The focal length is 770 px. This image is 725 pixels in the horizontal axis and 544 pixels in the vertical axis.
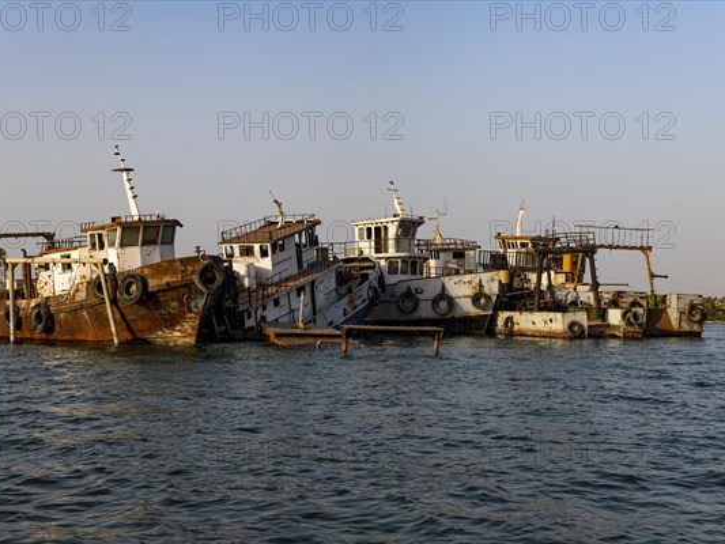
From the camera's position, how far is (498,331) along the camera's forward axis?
46.4m

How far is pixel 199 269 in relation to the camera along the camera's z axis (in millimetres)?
32275

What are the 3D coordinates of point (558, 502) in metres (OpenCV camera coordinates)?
(3.26, 3.84, 12.91)

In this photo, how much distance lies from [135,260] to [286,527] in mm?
26985

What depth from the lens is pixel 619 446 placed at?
56.3 feet

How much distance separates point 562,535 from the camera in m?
11.4

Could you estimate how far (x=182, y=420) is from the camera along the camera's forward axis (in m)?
18.7

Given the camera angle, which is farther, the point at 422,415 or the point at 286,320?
the point at 286,320

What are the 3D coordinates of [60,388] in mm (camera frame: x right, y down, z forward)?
(-9284, 3576, 23581)

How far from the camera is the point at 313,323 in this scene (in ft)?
135

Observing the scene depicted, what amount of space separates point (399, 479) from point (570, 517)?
10.5ft

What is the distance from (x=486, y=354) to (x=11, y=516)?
26467 mm

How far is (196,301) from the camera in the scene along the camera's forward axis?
32.9 meters

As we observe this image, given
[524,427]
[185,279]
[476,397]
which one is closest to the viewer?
[524,427]

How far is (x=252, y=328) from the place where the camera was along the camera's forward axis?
1489 inches

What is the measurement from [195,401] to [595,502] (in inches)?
469

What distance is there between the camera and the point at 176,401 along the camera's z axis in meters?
21.2

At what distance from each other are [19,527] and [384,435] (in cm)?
850

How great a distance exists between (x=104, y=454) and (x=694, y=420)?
14994 mm

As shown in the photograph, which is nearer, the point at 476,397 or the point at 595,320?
the point at 476,397

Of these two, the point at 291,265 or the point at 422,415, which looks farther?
the point at 291,265

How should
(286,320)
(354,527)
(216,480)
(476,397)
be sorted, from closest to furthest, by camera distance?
(354,527), (216,480), (476,397), (286,320)

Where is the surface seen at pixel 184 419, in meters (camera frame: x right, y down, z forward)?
(-4.38, 3.63, 18.89)
